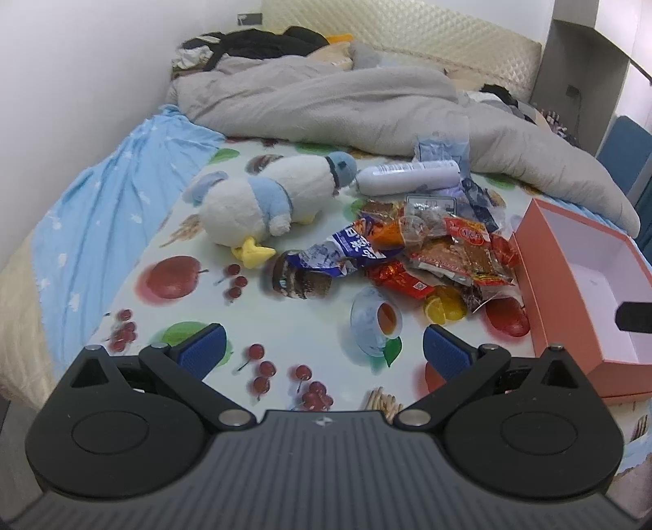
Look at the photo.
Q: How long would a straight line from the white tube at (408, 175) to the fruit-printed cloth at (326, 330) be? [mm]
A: 353 mm
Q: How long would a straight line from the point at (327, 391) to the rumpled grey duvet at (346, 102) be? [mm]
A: 658 mm
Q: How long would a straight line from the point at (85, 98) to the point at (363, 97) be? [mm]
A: 1170 mm
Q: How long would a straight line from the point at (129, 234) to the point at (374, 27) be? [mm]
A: 1800 mm
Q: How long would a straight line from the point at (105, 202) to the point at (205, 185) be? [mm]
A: 229 mm
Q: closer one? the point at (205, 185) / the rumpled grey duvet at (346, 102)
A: The point at (205, 185)
